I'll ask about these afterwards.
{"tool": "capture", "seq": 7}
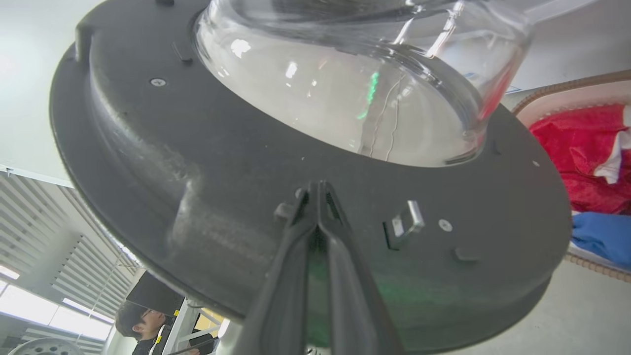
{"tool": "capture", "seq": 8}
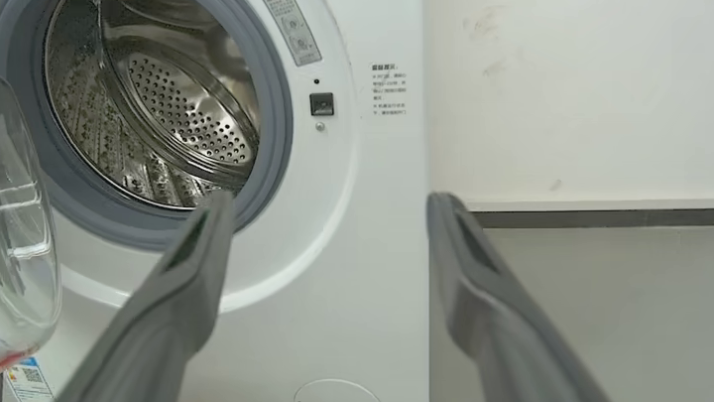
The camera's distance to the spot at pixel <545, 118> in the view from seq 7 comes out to 0.389 m.
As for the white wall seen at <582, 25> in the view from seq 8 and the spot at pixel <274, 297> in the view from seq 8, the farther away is the white wall seen at <582, 25> in the view from seq 8.
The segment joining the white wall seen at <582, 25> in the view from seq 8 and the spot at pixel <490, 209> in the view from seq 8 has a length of 0.414 m.
